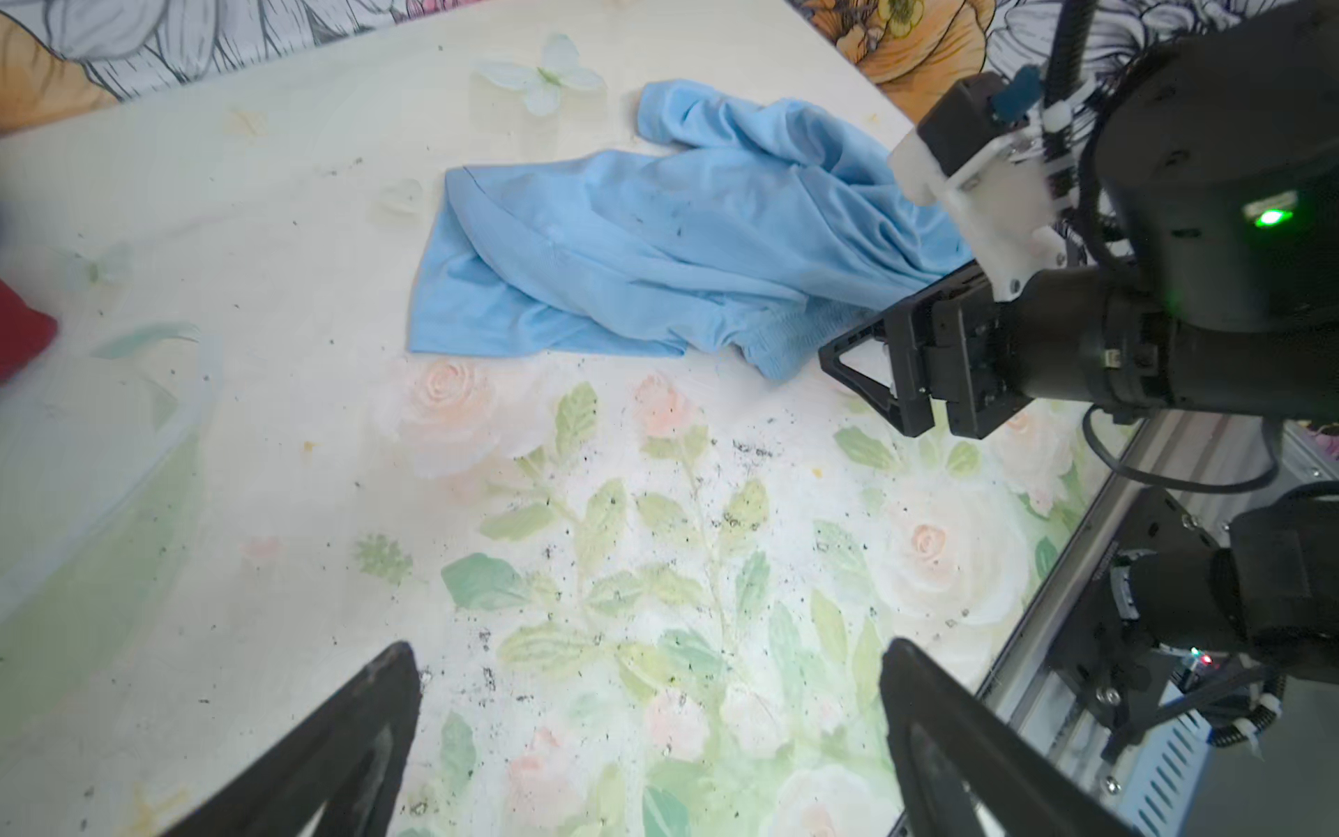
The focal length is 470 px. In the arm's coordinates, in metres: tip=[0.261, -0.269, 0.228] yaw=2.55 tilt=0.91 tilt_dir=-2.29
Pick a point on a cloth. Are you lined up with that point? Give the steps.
Cloth: at (750, 239)
Where the gripper would land if lowered vertically: (590, 649)
Offset right in the image ≈ 0.110 m
Offset up in the image ≈ 0.275 m
Image right, in the arm's axes = (cos(yaw), sin(yaw)) = (cos(2.55), sin(2.55)) = (-0.830, 0.558)
Image up, in the arm's axes = (-sin(yaw), cos(yaw)) = (-0.558, -0.830)
Move = offset right * image right + offset up * image up = 0.110 * (-0.830, 0.558) + 0.275 * (-0.558, -0.830) = (-0.245, -0.167) m
New position = tip + move = (0.261, -0.269) + (-0.245, -0.167) = (0.016, -0.436) m
Distance to move = sqrt((-0.245)^2 + (-0.167)^2) = 0.297 m
Lined up (within 0.02 m)? 0.297 >= 0.02, so no
